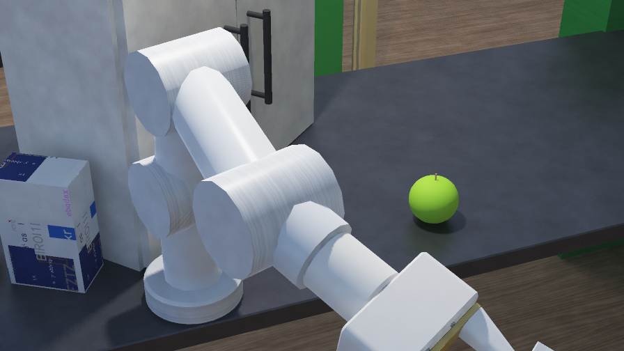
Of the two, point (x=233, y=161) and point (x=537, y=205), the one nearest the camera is point (x=233, y=161).
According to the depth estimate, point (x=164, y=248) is 108.2 centimetres from the camera.
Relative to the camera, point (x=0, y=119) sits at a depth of 280.8 centimetres.
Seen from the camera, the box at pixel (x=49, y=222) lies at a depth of 109.2 centimetres.
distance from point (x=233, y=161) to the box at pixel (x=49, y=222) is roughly 37.8 centimetres
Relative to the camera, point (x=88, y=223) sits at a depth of 113.0 centimetres.
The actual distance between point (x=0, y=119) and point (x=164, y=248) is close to 192.3 centimetres.
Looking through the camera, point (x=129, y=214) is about 113.9 centimetres away.
